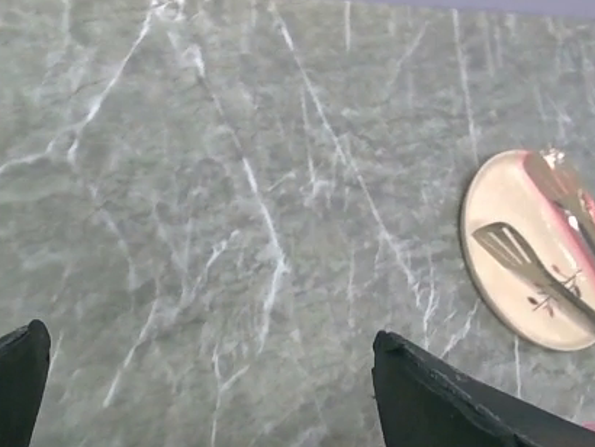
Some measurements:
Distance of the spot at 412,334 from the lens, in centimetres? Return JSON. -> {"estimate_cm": 49.9}
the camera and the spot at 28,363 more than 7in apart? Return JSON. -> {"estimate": false}
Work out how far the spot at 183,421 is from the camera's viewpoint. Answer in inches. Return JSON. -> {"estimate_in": 14.9}
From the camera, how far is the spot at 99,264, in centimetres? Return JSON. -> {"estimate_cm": 38.9}
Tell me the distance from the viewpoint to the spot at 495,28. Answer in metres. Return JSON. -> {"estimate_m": 0.712}
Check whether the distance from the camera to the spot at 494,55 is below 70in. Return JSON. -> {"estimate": true}
